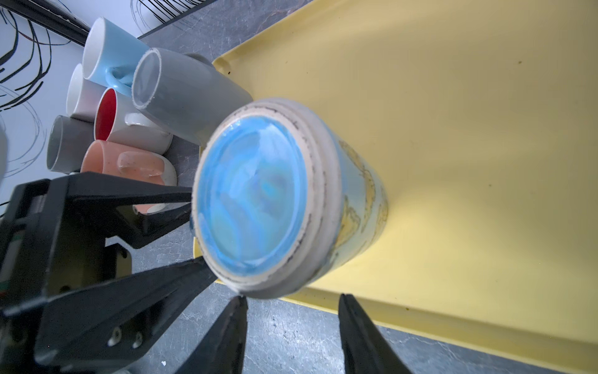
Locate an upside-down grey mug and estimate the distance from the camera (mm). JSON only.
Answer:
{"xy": [187, 103], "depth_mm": 192}

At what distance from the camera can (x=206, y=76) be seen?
203 mm

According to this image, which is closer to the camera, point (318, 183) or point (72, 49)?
point (318, 183)

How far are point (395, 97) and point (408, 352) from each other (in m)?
0.18

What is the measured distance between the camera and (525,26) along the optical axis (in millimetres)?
131

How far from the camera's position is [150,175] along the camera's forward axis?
0.27m

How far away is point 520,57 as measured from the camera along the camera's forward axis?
0.13 meters

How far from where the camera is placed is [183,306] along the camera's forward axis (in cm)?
12.8

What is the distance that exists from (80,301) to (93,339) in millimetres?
16

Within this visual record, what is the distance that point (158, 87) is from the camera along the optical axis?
0.17m

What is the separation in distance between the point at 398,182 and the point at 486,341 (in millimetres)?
100

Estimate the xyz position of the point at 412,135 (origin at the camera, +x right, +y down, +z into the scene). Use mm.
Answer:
(92, -36, 159)

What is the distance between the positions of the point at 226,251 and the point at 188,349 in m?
0.27

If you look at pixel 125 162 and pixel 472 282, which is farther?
pixel 125 162

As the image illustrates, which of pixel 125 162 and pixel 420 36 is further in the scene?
pixel 125 162

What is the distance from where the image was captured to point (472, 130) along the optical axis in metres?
0.14

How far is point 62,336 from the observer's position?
0.262 ft

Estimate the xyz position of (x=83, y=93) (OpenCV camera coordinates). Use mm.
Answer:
(-308, -128, 308)
